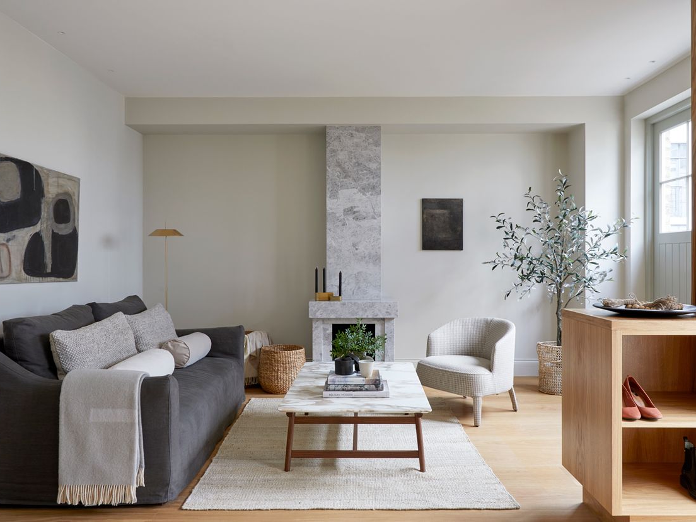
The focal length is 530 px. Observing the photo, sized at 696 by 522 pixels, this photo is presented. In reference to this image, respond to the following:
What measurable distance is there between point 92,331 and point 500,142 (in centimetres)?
432

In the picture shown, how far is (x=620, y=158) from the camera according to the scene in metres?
5.08

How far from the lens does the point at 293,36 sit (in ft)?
12.1

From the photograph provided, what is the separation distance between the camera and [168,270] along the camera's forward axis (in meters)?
5.53

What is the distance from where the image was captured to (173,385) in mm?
2484

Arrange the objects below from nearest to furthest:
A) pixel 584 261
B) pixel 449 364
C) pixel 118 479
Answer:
pixel 118 479
pixel 449 364
pixel 584 261

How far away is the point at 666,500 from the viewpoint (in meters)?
2.18

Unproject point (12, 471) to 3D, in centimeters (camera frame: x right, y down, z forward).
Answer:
(-157, 98, 246)

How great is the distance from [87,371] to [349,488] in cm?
141

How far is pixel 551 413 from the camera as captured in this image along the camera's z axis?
13.6 feet

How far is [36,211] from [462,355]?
3.37 meters

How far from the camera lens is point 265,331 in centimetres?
535

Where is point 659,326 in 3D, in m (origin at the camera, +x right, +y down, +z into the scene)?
(1.24, 0.26, 2.11)

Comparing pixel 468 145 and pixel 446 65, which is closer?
pixel 446 65

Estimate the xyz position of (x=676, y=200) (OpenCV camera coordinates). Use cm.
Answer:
(281, -52, 456)

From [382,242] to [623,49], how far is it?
8.92 feet

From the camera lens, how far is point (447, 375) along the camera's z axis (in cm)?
395

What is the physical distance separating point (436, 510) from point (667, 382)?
1.27 meters

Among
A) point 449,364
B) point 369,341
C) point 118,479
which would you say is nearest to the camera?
point 118,479

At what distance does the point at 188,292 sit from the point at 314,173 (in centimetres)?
183

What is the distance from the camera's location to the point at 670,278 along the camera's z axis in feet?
15.0

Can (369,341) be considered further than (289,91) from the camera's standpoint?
No

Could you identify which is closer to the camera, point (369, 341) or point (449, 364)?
point (369, 341)
